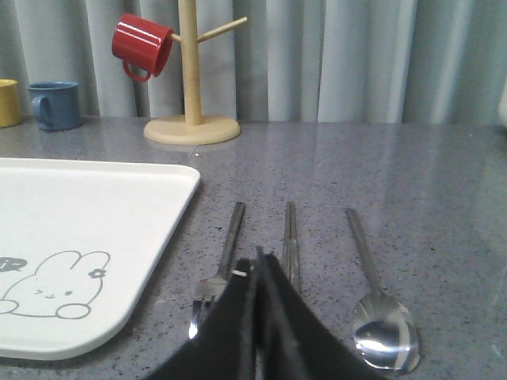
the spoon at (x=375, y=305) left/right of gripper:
right
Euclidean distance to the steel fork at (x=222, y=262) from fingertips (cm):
17
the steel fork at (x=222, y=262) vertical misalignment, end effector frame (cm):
8 down
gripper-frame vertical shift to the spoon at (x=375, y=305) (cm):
9 down
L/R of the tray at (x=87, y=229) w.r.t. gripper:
left
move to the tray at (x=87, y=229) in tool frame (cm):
14 left, then 8 down, then 20 forward
